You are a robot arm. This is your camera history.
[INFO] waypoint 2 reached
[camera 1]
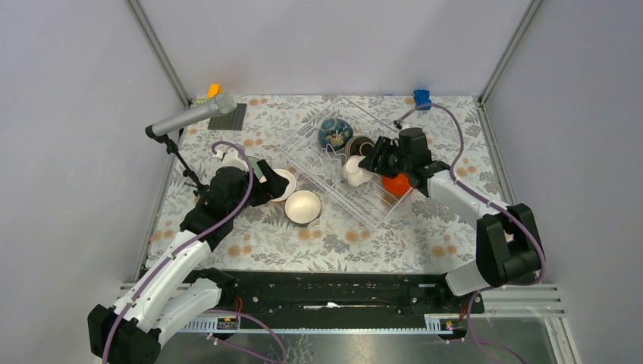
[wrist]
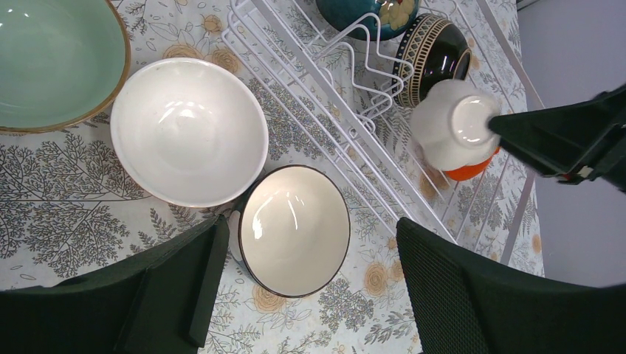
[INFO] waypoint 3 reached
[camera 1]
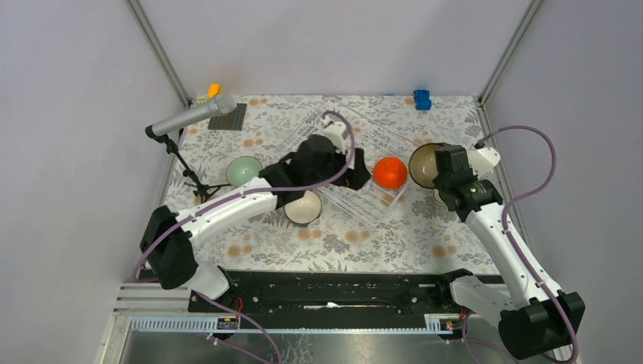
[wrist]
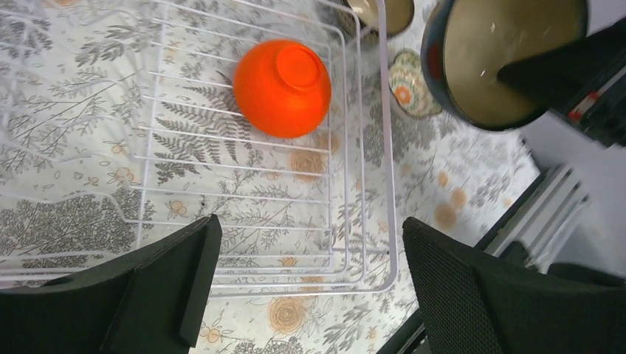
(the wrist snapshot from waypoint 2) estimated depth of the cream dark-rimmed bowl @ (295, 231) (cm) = 34.2
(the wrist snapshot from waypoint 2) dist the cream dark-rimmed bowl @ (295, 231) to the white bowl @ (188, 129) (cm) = 14.8
